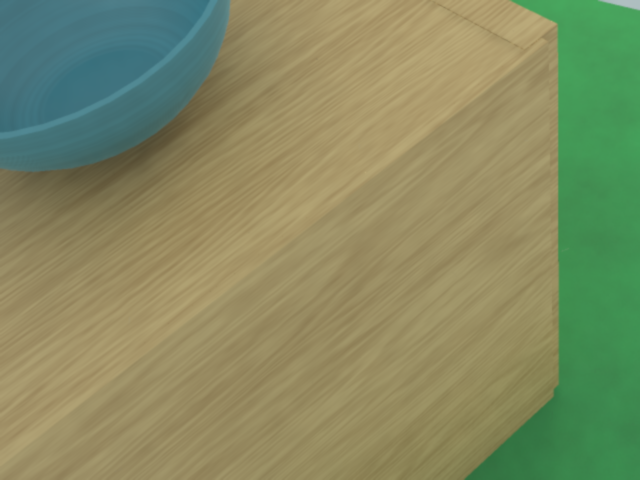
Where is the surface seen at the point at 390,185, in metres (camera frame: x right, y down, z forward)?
(0.025, -0.020, 0.290)

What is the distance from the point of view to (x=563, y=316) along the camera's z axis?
1.854 feet

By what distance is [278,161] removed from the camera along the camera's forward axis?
0.974ft

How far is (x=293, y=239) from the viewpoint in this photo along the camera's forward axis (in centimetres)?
27.3

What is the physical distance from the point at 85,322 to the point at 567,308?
39.0cm

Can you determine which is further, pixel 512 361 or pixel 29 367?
pixel 512 361

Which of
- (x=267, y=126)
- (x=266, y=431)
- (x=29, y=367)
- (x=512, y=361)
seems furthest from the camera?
(x=512, y=361)

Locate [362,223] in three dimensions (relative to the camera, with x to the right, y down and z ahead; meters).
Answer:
(0.015, -0.006, 0.293)

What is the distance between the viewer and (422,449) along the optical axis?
44.4 cm

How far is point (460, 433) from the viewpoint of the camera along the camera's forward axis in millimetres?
466

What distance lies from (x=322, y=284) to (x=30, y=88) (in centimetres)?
16.0

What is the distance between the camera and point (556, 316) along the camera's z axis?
46.8 cm

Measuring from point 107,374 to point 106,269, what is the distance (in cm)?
4.3

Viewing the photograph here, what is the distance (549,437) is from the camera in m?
0.52

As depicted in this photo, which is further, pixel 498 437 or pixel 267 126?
pixel 498 437

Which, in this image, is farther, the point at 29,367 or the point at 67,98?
the point at 67,98

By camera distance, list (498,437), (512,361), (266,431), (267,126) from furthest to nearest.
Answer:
(498,437) > (512,361) > (266,431) > (267,126)

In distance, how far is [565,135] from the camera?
0.66 metres

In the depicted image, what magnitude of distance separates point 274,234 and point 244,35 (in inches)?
4.45

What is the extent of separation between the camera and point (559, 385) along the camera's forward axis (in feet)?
1.76

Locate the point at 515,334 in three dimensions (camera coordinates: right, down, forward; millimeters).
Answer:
(105, 51, 436)

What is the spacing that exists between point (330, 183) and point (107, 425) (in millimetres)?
111

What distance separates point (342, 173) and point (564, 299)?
33.8cm
